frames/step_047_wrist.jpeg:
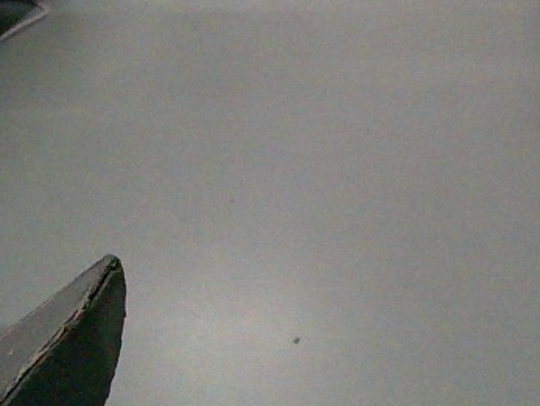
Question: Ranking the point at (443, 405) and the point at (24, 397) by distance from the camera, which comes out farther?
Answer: the point at (443, 405)

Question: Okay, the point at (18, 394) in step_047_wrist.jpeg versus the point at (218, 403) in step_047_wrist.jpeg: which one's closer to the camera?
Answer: the point at (18, 394) in step_047_wrist.jpeg

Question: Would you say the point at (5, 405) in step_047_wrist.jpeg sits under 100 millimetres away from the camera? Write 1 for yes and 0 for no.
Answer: 1

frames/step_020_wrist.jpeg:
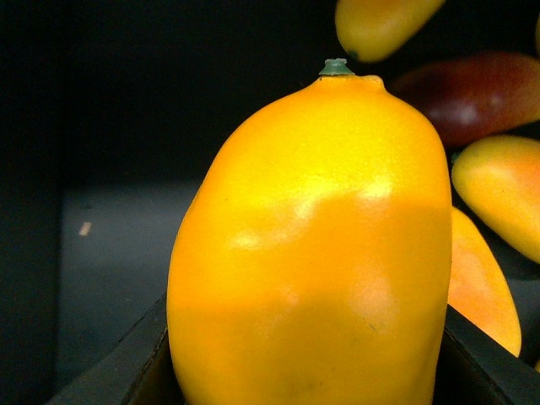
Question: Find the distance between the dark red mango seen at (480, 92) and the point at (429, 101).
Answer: about 35 millimetres

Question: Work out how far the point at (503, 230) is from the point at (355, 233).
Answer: about 227 millimetres

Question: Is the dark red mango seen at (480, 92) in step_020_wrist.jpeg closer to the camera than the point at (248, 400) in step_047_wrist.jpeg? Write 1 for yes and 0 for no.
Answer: 1

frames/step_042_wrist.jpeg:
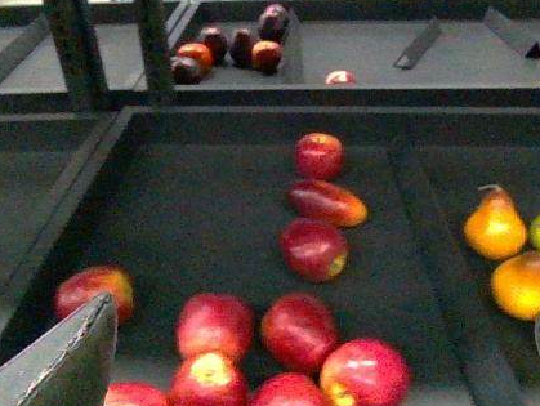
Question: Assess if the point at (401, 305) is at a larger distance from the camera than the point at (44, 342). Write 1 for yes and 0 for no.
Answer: 1

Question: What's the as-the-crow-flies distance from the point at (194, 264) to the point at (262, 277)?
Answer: about 98 millimetres

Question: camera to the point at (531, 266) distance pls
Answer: about 610 millimetres

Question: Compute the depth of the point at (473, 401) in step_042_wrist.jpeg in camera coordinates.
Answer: about 522 millimetres

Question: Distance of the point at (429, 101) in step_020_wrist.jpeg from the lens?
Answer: about 254 millimetres

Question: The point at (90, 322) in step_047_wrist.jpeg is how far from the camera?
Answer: about 89 millimetres

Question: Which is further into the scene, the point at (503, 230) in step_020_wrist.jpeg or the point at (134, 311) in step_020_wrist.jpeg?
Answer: the point at (134, 311) in step_020_wrist.jpeg

